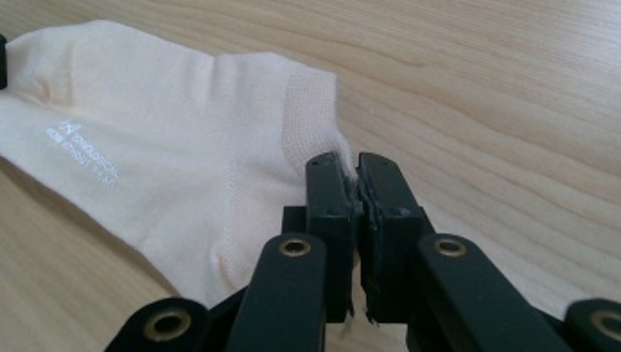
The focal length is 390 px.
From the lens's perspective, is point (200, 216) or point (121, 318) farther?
point (121, 318)

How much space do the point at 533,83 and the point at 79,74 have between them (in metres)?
0.199

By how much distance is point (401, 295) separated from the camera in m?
0.079

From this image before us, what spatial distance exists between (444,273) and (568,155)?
113mm

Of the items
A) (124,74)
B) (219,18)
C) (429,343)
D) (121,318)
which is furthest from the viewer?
(219,18)

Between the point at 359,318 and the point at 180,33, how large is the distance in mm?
176

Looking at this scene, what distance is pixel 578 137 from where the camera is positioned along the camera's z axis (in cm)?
14.7

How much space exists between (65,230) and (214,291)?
0.321 feet

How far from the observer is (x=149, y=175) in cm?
13.7

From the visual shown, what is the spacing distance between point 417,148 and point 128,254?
0.122 m

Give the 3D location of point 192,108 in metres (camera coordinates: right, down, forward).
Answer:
(-0.046, -0.027, 0.155)

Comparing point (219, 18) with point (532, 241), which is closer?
point (532, 241)

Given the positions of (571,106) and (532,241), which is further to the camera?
(571,106)

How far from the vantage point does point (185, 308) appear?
58mm

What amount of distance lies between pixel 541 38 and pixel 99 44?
0.662 feet

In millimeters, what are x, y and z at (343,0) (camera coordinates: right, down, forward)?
(18, -94, 206)

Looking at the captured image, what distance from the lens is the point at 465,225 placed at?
138mm

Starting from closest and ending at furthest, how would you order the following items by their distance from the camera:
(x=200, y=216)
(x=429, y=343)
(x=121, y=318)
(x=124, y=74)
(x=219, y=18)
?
(x=429, y=343)
(x=200, y=216)
(x=121, y=318)
(x=124, y=74)
(x=219, y=18)

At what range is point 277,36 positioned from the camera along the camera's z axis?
20.0cm

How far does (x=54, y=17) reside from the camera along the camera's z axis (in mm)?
242

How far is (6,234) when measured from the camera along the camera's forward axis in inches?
6.65

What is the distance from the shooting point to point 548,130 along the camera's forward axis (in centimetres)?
15.1

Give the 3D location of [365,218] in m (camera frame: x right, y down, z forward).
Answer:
(0.012, 0.009, 0.086)
